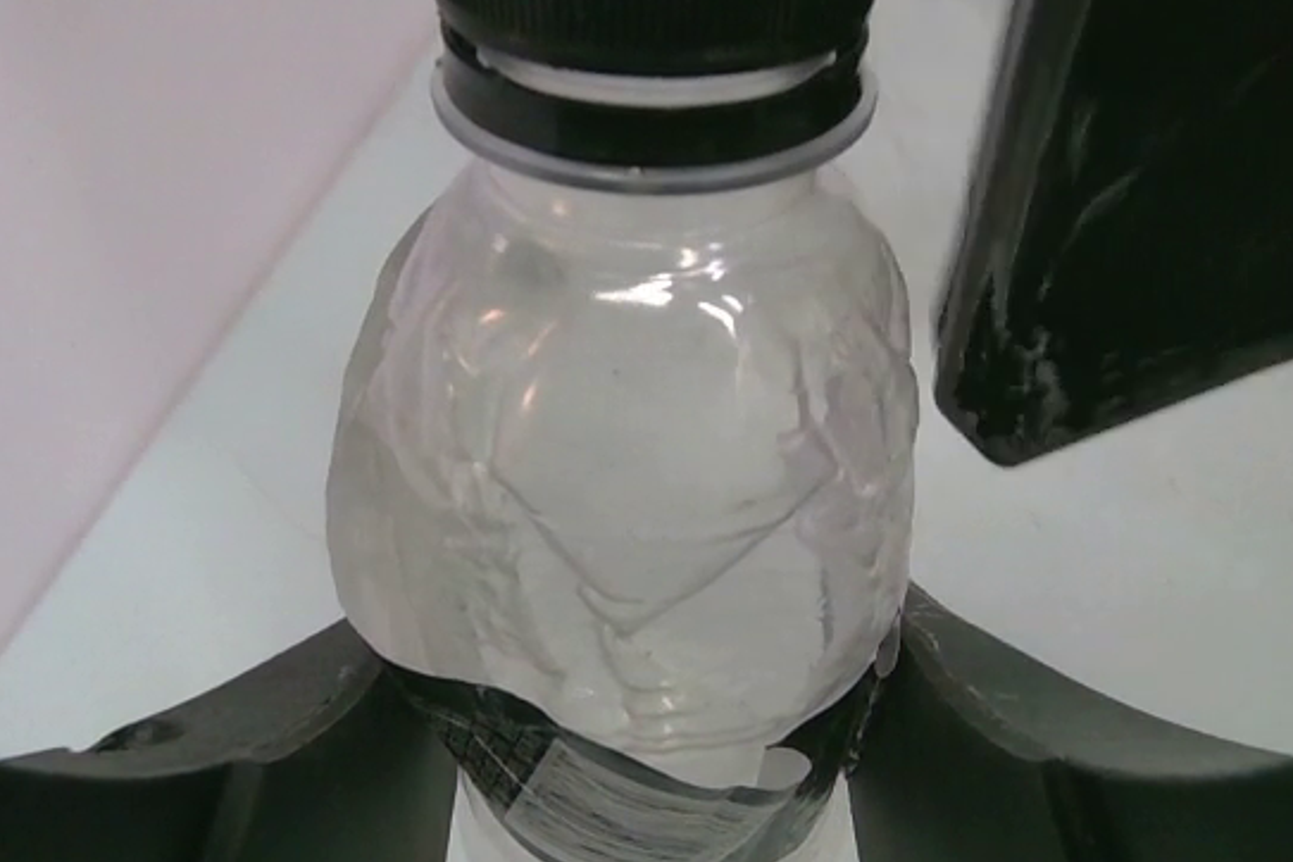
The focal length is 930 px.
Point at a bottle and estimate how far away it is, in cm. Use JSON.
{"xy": [622, 472], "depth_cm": 7.3}
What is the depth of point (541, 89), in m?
0.061
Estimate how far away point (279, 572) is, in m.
0.500
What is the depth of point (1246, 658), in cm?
26.7
